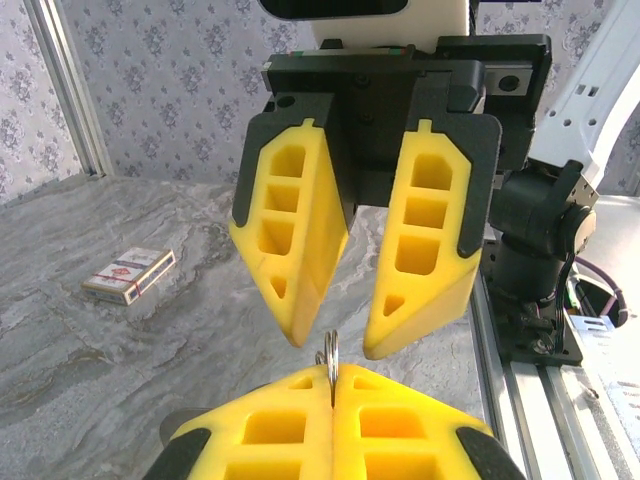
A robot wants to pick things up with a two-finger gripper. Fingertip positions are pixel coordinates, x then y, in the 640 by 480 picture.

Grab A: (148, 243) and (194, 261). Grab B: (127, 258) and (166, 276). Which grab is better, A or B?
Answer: B

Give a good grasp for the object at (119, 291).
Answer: [[79, 289], [140, 303]]

